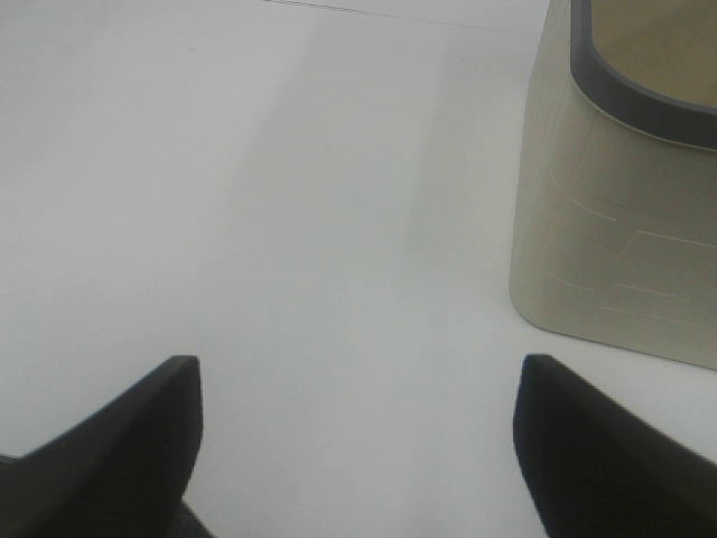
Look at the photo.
Q1. To get my fingers lined up with the beige bin seen at (613, 268), which way and how far do I move sideways, in centimeters?
A1. 15.0 cm to the right.

Q2. depth from camera for the beige bin seen at (613, 268)
[centimeters]
A2. 32.3 cm.

